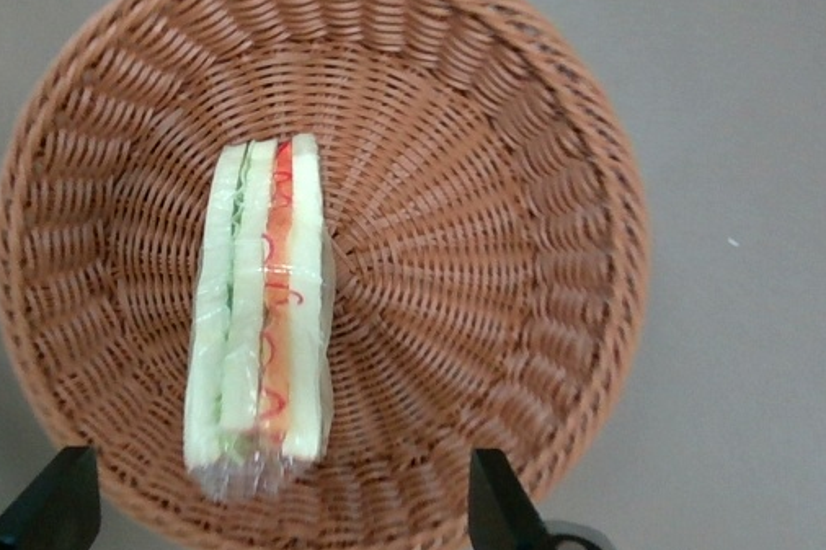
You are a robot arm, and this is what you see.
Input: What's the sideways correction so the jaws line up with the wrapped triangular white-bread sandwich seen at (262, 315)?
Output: I need to move sideways to line up with the wrapped triangular white-bread sandwich seen at (262, 315), and the move is 1.5 centimetres to the left.
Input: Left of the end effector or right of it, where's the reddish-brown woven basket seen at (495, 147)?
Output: To reach the reddish-brown woven basket seen at (495, 147), the hand has to go right.
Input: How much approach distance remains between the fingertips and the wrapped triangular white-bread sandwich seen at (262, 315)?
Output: In the pointing direction, the distance still to close between the jaws and the wrapped triangular white-bread sandwich seen at (262, 315) is 8.1 centimetres.
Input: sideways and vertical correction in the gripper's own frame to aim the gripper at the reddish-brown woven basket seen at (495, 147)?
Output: The in-plane displacement from the gripper axis to the reddish-brown woven basket seen at (495, 147) amounts to 9.1 centimetres to the right and 7.9 centimetres up.
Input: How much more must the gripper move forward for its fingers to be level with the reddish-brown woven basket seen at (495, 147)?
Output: The gripper's remaining advance to be level with the reddish-brown woven basket seen at (495, 147) is 16.2 centimetres.
